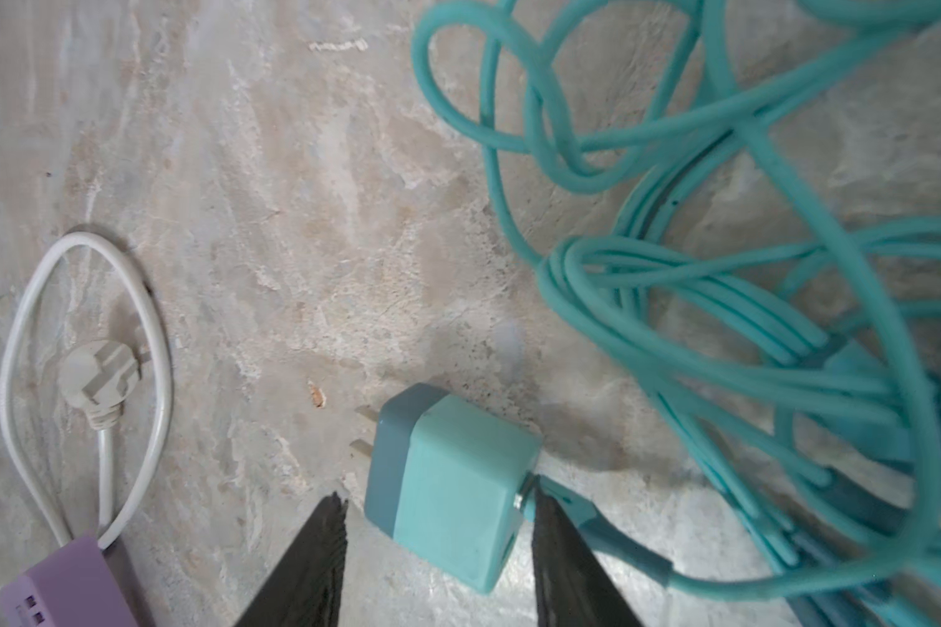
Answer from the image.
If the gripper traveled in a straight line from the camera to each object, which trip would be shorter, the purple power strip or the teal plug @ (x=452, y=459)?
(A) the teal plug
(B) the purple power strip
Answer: A
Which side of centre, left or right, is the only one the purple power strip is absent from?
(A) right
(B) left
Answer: A
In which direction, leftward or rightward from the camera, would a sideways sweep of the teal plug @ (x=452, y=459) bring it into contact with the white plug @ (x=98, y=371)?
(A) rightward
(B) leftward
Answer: B
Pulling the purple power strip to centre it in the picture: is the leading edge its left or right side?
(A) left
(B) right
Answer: B
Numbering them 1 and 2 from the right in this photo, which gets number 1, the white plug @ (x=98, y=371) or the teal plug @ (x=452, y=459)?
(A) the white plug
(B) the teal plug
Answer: B
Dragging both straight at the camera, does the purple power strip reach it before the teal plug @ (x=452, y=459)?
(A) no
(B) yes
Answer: A
